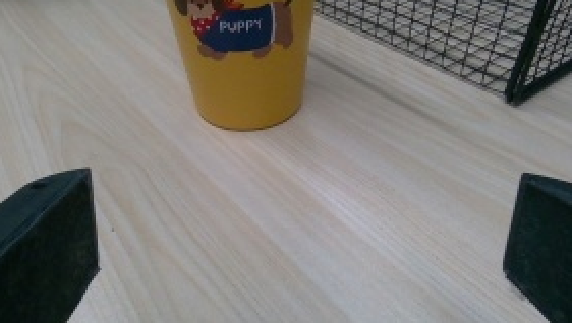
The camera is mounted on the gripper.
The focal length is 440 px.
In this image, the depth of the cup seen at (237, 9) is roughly 17.8 cm.
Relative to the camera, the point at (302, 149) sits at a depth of 21.4 cm.
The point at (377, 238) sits 17.3 cm from the camera.
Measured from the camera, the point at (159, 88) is 25.9 cm away.
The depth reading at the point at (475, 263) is 16.4 cm.
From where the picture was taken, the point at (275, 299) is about 15.3 cm away.
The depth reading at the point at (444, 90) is 25.2 cm.
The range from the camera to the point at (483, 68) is 26.9 cm.
